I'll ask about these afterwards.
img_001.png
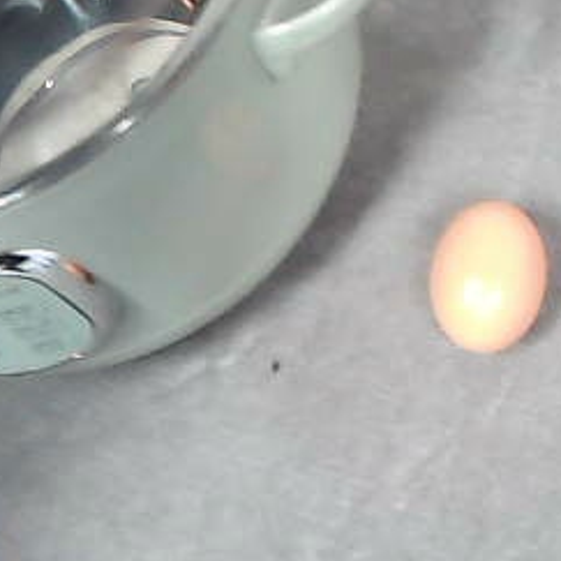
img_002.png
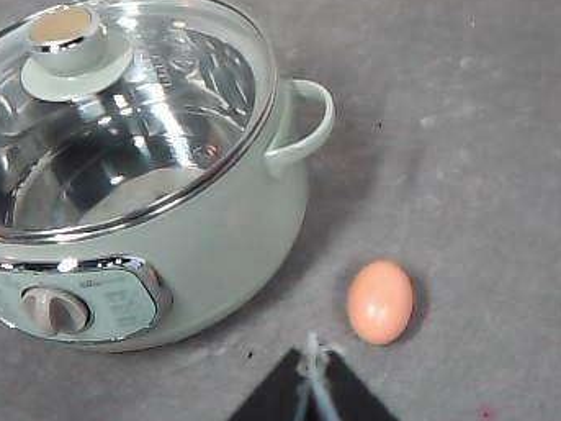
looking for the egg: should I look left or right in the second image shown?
right
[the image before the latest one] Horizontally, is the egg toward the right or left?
right
